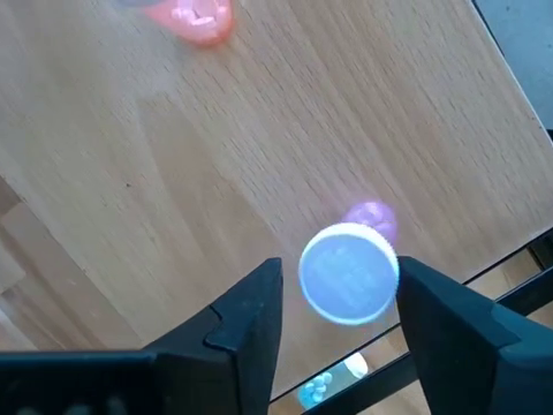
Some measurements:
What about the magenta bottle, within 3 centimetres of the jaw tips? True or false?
True
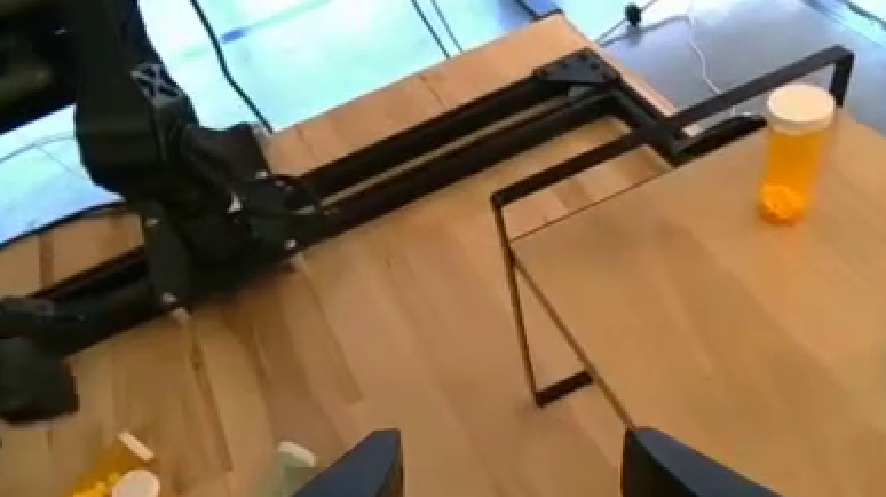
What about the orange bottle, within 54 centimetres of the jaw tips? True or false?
True
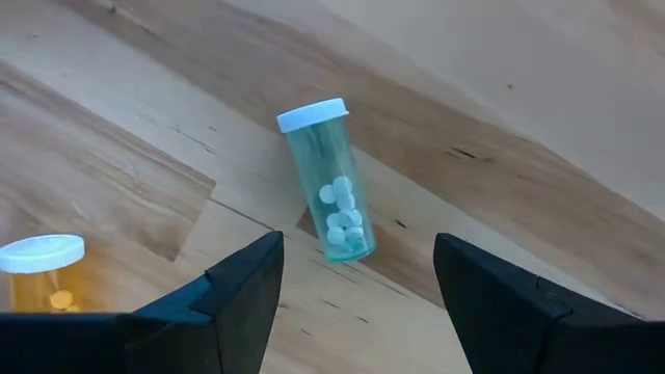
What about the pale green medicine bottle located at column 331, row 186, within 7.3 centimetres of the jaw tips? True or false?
True
